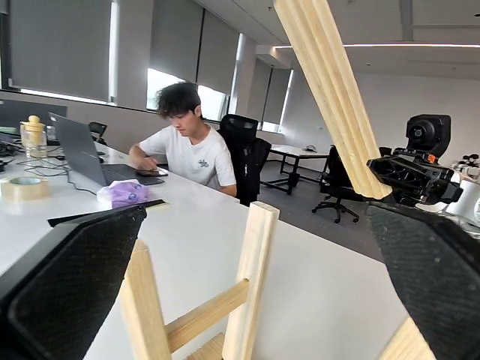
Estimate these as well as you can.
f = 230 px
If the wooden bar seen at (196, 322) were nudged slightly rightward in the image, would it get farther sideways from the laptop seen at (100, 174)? Yes
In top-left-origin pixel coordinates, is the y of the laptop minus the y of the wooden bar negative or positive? Negative
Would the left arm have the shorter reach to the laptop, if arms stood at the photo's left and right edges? Yes
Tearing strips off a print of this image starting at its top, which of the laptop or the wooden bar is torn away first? The laptop
